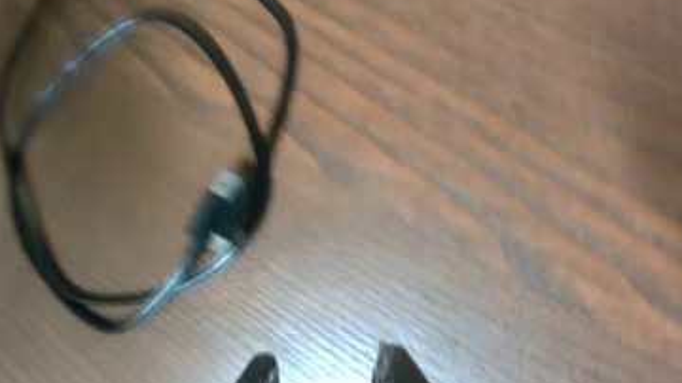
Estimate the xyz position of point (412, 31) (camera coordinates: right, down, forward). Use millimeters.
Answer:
(29, -66, 256)

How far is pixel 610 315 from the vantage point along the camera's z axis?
8.73 inches

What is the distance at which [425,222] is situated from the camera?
0.807 feet

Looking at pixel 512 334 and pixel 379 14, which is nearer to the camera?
pixel 512 334

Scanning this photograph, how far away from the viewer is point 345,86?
0.863ft

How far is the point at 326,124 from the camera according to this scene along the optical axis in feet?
0.865

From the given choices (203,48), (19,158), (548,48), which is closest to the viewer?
(548,48)

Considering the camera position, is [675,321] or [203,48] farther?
[203,48]

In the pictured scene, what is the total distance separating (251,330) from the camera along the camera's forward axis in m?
0.264

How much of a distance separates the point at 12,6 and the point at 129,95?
0.101 meters

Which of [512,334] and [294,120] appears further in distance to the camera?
[294,120]

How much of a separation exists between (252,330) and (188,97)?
0.112m

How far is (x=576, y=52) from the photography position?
0.235 metres

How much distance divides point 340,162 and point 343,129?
0.014m

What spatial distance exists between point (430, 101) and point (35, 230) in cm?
21.0

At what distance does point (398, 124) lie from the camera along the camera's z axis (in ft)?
0.832

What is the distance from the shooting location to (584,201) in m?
0.229

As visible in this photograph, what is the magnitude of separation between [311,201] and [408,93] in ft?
0.198

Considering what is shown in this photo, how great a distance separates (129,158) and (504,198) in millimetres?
175

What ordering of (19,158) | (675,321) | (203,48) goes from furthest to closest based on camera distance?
1. (19,158)
2. (203,48)
3. (675,321)

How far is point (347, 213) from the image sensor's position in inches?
10.11

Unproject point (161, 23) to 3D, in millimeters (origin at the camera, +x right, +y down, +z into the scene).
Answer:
(-88, -82, 296)

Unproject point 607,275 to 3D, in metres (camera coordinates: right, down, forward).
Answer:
(0.095, 0.030, 0.224)
